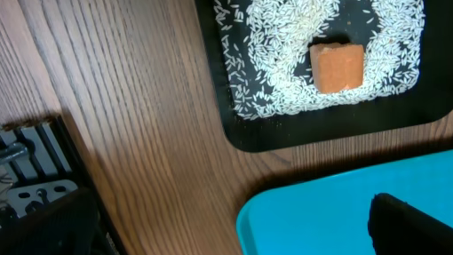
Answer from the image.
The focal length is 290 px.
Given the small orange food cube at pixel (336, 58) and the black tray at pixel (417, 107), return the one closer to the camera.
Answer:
Going with the small orange food cube.
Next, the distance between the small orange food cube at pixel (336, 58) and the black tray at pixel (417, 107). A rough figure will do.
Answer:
Somewhere around 10 centimetres.
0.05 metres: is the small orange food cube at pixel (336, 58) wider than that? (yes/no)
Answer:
no
